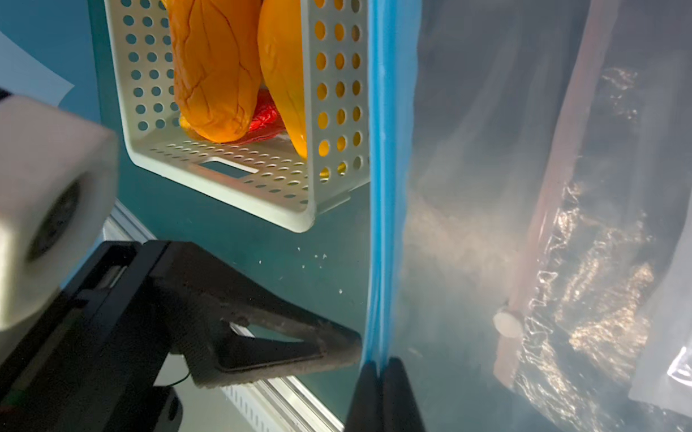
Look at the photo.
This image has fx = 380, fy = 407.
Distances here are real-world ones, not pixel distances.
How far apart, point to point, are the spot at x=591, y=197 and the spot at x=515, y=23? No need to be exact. 9 centimetres
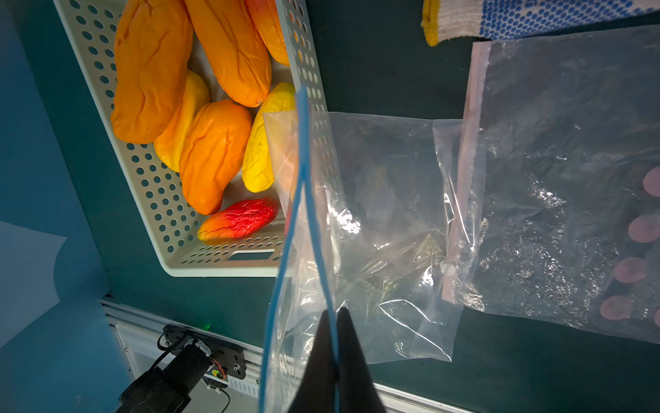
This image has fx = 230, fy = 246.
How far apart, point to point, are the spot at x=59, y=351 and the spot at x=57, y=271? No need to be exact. 17 centimetres
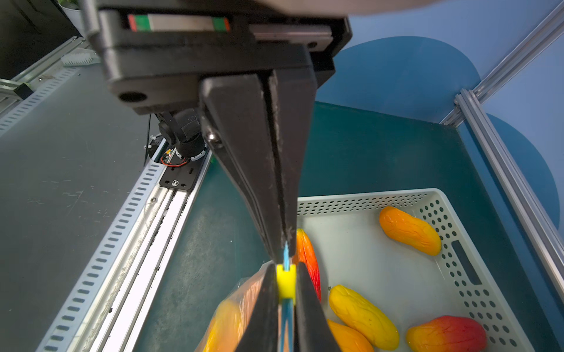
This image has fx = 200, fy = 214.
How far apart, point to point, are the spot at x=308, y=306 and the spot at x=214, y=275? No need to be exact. 35 centimetres
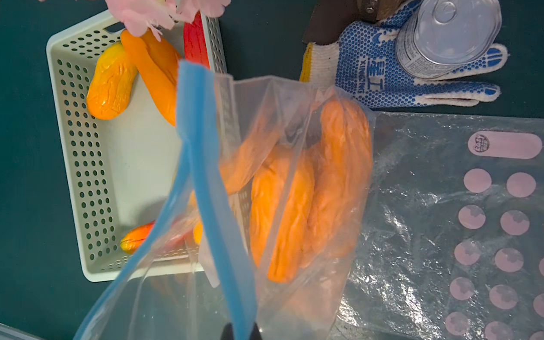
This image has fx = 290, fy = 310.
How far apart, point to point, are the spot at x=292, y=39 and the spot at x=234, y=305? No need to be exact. 38 centimetres
